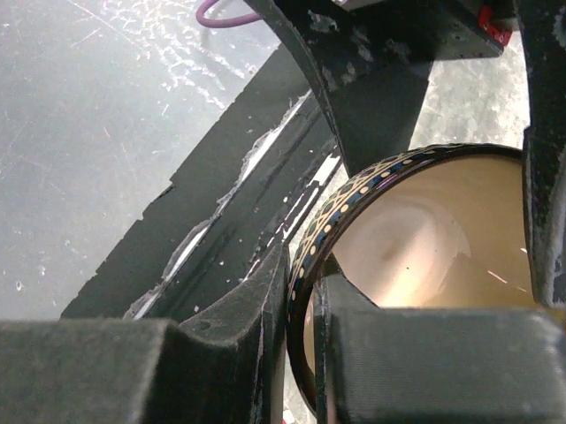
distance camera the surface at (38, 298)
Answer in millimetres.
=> From where the picture was taken, the surface at (38, 298) is about 319 millimetres away.
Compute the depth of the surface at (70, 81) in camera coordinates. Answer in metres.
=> The surface at (70, 81) appears at a camera distance of 0.387 metres.
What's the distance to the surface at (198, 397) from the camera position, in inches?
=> Relative to the camera, the surface at (198, 397) sits at a depth of 2.0 inches.
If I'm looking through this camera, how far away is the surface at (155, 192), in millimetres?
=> Looking through the camera, the surface at (155, 192) is about 347 millimetres away.
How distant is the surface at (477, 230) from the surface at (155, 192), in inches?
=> The Euclidean distance from the surface at (155, 192) to the surface at (477, 230) measures 10.7 inches.
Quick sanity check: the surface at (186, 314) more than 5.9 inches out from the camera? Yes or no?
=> yes
